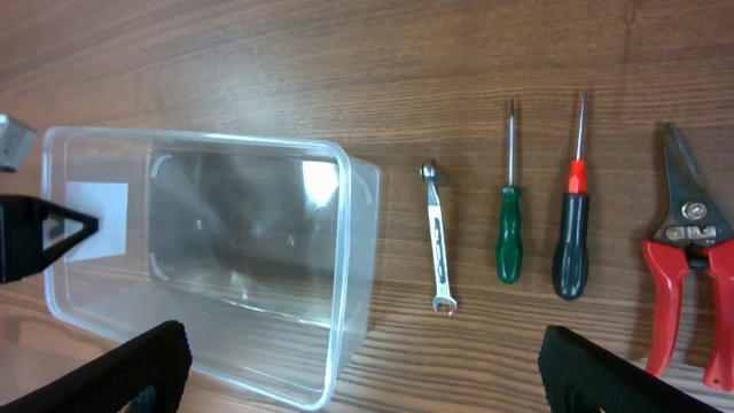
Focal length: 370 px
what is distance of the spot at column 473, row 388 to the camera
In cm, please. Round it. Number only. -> 31
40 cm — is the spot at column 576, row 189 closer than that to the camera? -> Yes.
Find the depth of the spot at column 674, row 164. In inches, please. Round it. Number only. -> 10
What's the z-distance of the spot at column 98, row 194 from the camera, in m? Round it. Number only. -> 0.40
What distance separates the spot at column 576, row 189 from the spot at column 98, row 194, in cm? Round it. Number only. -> 46
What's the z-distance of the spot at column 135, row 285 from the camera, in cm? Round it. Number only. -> 45
